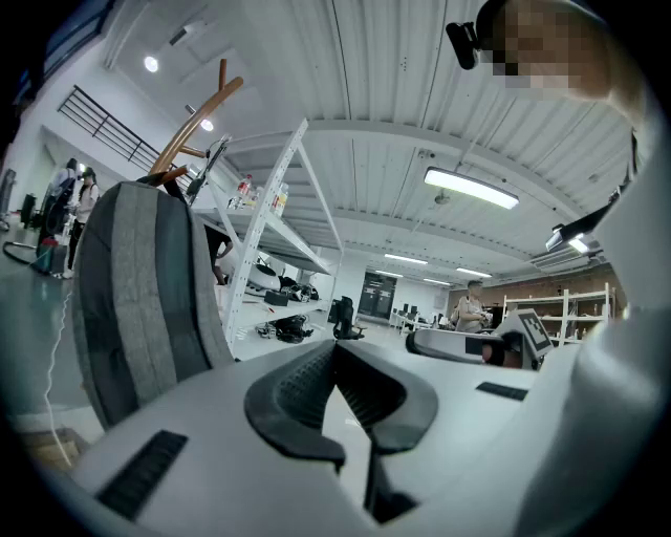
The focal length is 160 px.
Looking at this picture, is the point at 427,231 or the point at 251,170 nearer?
the point at 251,170

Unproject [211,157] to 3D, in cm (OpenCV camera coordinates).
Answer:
(-74.4, -65.3, 69.6)

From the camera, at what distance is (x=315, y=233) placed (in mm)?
2013

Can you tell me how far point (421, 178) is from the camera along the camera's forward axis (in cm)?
189.3

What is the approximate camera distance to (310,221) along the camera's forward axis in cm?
167.1

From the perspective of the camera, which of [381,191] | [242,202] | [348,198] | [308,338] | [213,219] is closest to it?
[242,202]

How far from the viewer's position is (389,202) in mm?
2707

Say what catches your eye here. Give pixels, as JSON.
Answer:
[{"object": "rack", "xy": [194, 122]}, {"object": "backpack", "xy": [147, 294]}]

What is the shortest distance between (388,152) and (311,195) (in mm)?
1286

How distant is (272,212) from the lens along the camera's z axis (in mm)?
640

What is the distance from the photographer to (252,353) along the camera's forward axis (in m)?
1.002

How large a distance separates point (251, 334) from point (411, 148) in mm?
2588

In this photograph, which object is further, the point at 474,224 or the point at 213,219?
the point at 474,224

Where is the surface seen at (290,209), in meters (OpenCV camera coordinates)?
(-0.429, -0.556, 1.471)

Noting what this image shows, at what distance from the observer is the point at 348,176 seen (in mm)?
2280

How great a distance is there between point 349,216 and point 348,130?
2038 millimetres

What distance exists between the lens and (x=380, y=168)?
1.948 meters

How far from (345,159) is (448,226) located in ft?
8.185
